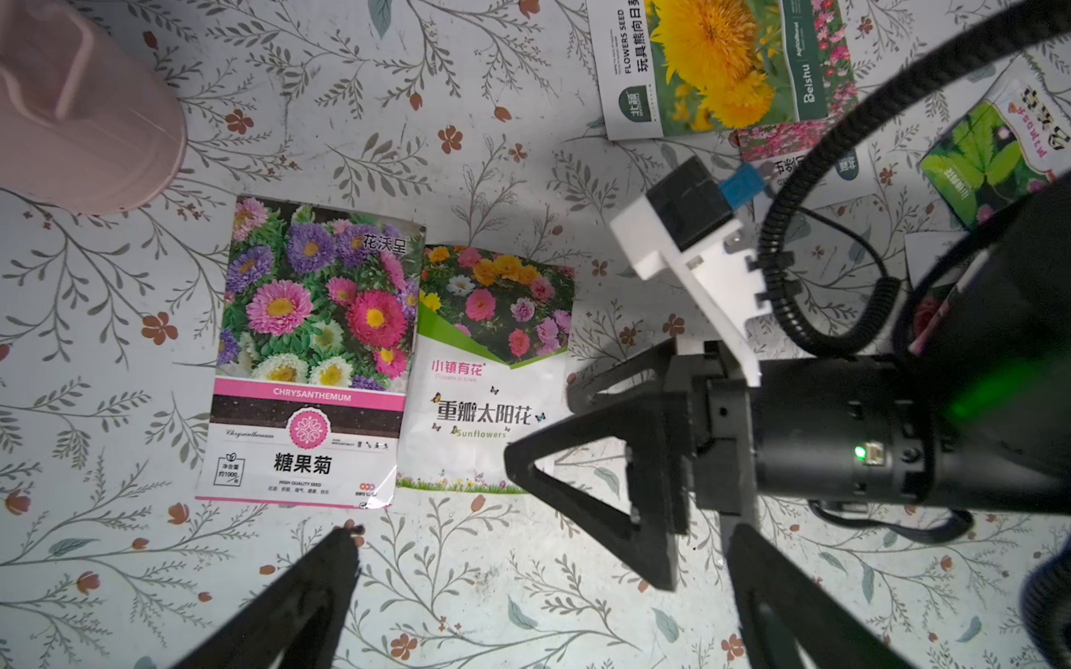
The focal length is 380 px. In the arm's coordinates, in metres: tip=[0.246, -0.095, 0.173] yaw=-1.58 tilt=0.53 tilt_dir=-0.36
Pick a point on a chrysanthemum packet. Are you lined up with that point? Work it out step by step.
Chrysanthemum packet: pixel (318, 324)
Spot straight below the gripper: (489, 420)
Error right in the image ~ -0.107 m
Error up in the image ~ 0.060 m
Image right, in the arm's axes = (cos(yaw), sin(yaw)) = (cos(-1.58), sin(-1.58)) = (-0.009, -1.000)
Image up, in the arm's axes = (-sin(yaw), cos(yaw)) = (1.000, -0.009)
Move = error right * image right + error up * image up = -0.107 * (-0.009, -1.000) + 0.060 * (1.000, -0.009) = (0.061, 0.106) m
Goal = tip + move = (0.246, -0.095) + (0.061, 0.106) = (0.307, 0.011) m
Distance to move = sqrt(0.061**2 + 0.106**2) = 0.122 m
Lined up (within 0.02 m)? 0.122 >= 0.02, so no
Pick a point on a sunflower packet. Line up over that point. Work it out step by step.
Sunflower packet: pixel (700, 66)
Spot straight below the gripper: (489, 420)
Error right in the image ~ 0.157 m
Error up in the image ~ 0.241 m
Image right, in the arm's axes = (cos(yaw), sin(yaw)) = (cos(-1.58), sin(-1.58)) = (-0.009, -1.000)
Image up, in the arm's axes = (-sin(yaw), cos(yaw)) = (1.000, -0.009)
Move = error right * image right + error up * image up = 0.157 * (-0.009, -1.000) + 0.241 * (1.000, -0.009) = (0.240, -0.159) m
Goal = tip + move = (0.246, -0.095) + (0.240, -0.159) = (0.486, -0.254) m
Distance to move = sqrt(0.240**2 + (-0.159)**2) = 0.288 m
Already lined up (within 0.02 m)? 0.288 >= 0.02, so no
